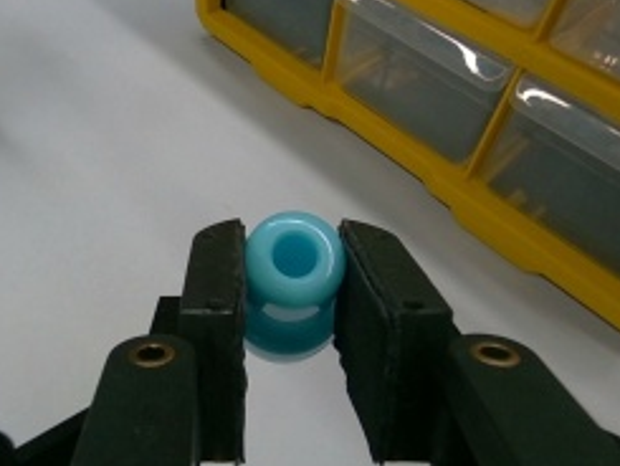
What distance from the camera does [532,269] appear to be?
0.328 metres

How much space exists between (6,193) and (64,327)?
0.110 m

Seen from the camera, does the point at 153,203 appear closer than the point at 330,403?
No

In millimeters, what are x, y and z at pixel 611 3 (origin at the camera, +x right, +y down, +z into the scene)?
(125, -96, 245)

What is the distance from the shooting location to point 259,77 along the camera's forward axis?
424mm

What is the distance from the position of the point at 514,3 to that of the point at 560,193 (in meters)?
0.100

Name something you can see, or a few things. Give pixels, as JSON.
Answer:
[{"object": "small blue spool", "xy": [292, 262]}]

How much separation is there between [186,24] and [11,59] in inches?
5.73

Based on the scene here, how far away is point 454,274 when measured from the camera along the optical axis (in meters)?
0.330

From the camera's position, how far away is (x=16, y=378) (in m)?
0.258

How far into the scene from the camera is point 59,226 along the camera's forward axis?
317mm

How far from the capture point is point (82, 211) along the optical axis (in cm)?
32.6

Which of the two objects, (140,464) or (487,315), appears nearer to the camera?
(140,464)

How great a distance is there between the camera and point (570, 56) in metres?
0.267

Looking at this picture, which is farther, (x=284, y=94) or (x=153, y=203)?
(x=284, y=94)

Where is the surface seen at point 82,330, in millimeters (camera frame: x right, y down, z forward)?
(-121, 52, 279)

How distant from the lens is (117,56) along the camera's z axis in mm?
423

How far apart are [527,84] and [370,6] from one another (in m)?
0.100
